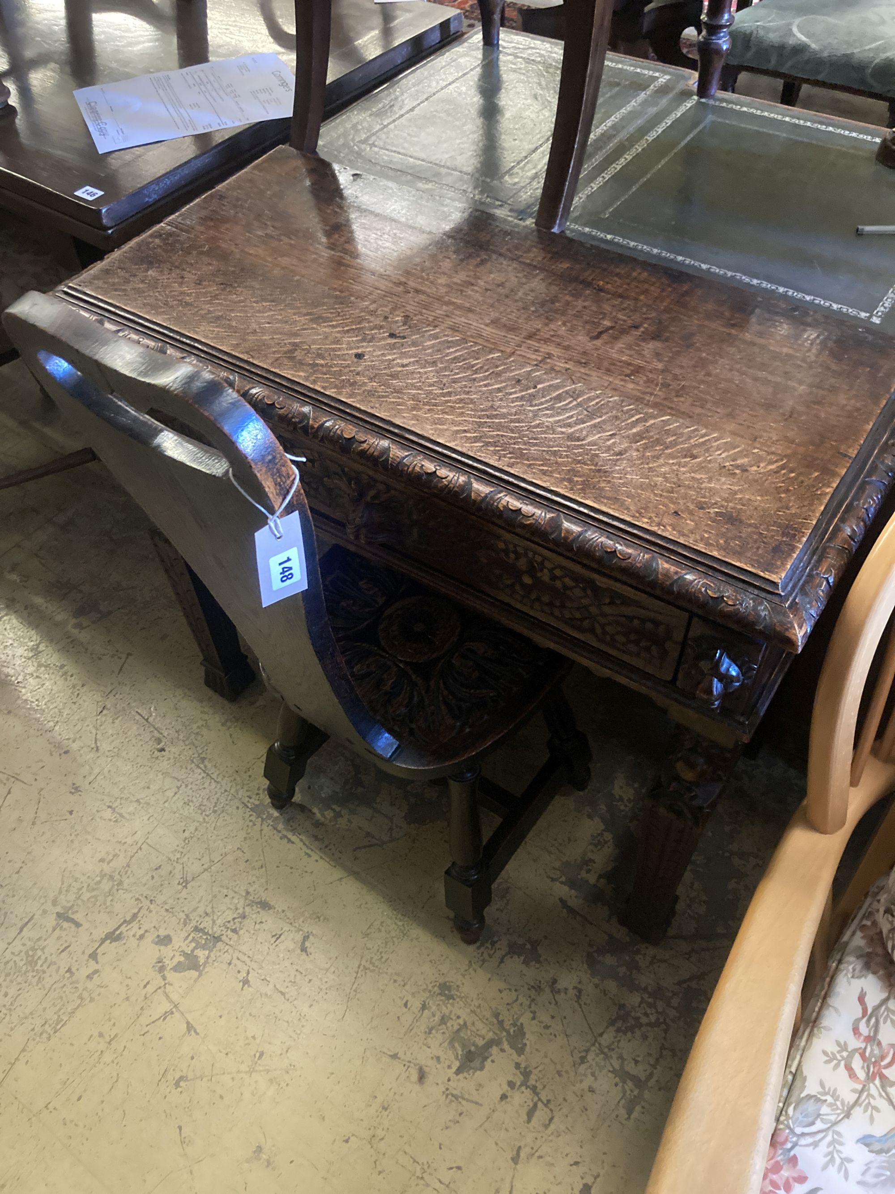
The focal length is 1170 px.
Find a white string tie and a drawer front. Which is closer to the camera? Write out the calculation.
White string tie: at (283, 503), depth ≈ 76.0 cm
Drawer front: at (496, 566), depth ≈ 101.7 cm
Comparison: 76.0 < 101.7
Closer to the camera: white string tie
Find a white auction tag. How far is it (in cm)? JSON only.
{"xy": [281, 560], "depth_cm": 79.8}
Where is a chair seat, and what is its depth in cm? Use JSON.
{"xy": [430, 657], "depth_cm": 118.7}
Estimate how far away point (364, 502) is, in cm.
105.9
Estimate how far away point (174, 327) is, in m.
1.092
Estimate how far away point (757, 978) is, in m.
0.832
